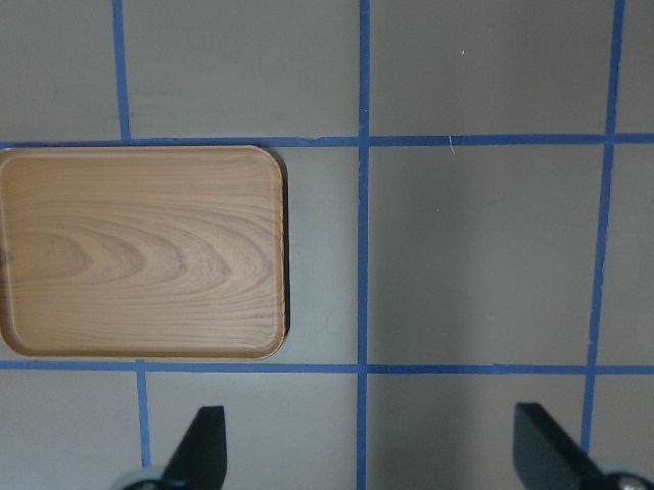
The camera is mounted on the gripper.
How far would I have to move to get from the spot at pixel (327, 203) to the spot at pixel (195, 161) in a straight line, in centimeters? A rough figure will do. Return JSON.
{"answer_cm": 14}
the camera and the spot at pixel (622, 433) more than 87 centimeters apart? Return JSON.
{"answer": false}
Report the depth value at the spot at pixel (195, 161). I need it in centimeters. A rough figure will do. Return JSON.
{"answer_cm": 48}
Estimate, in the real 3D scene, the distance from the spot at pixel (82, 93) to the spot at pixel (361, 376). I need it in centimeters. A rough figure will do. Return JSON.
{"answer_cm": 41}
Where along the depth axis is the spot at pixel (82, 93), counting from the camera, in centimeters? A rough figure will do. Return JSON.
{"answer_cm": 48}
Give an estimate of the distance between the spot at pixel (171, 47) and the spot at pixel (622, 433). I need it in centimeters. A rough figure will do. Return JSON.
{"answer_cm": 62}
How far away does the spot at pixel (361, 376) sit from the point where this was shot, in centimeters? A rough figure will do. Return JSON.
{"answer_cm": 51}
